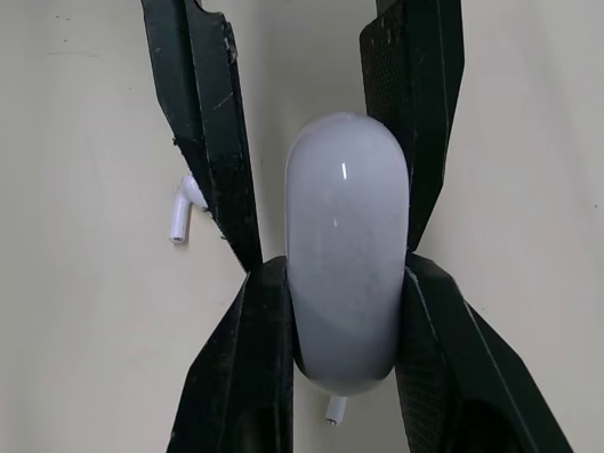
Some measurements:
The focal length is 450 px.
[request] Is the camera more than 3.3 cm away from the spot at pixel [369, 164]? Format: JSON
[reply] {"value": true}
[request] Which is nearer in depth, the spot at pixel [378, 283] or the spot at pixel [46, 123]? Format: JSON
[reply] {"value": "spot at pixel [378, 283]"}
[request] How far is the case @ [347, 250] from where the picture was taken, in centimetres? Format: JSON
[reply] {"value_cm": 7.2}
